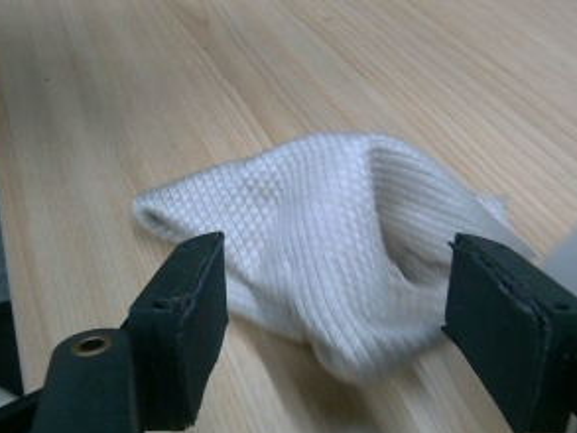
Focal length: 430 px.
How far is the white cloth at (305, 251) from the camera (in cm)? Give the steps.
Physical span ~ 7.7 cm
Endpoints: (245, 315), (407, 146)
Span in the image = sqrt((407 - 245)**2 + (315 - 146)**2) = 234 px
Distance from the camera = focal length * physical span / span in the image = 430 * 7.7 / 234 = 14.1 cm
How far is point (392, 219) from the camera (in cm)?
14.0
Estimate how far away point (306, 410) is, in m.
0.131
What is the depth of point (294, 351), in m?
0.142
